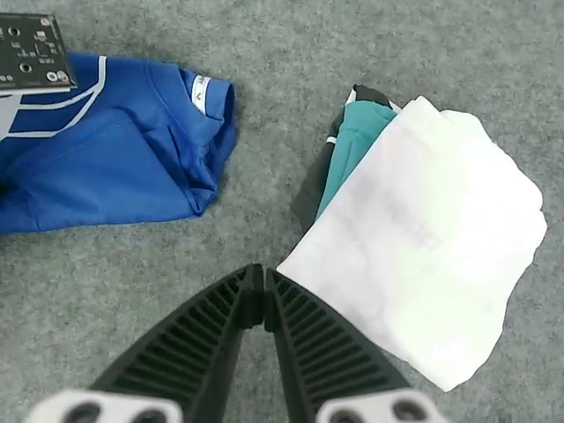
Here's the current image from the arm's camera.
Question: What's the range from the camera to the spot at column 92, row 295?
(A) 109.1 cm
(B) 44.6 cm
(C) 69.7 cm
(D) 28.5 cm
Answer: D

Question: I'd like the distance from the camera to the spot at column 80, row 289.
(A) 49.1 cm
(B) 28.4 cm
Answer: B

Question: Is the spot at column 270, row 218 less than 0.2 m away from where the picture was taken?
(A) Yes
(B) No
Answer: B

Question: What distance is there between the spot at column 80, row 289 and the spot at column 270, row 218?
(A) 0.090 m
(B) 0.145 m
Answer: B

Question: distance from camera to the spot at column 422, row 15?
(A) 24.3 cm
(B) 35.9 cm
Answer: B

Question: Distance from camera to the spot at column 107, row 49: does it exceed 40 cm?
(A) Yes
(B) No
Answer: B

